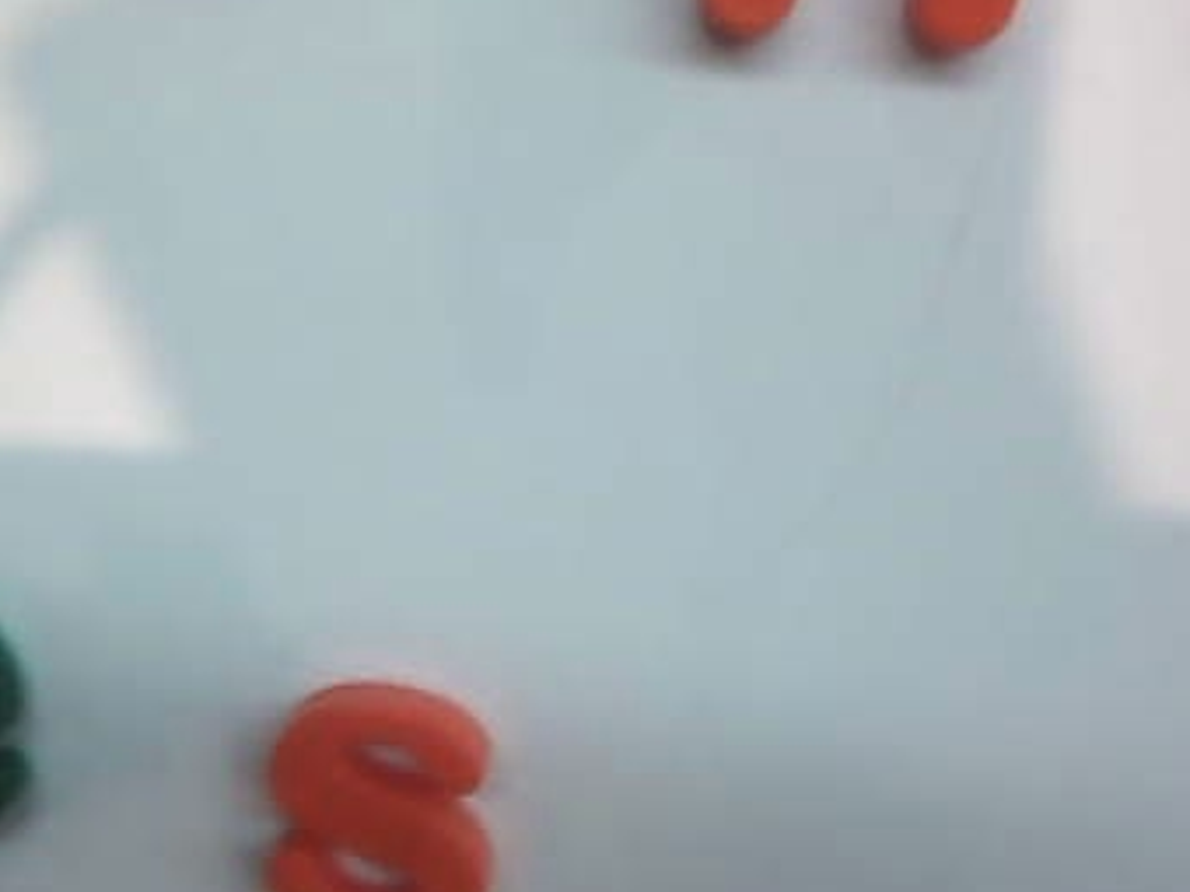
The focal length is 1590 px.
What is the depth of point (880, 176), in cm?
12.1
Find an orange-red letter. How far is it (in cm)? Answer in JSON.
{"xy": [383, 858], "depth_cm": 13.9}
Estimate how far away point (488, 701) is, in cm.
13.8
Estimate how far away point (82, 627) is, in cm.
14.2
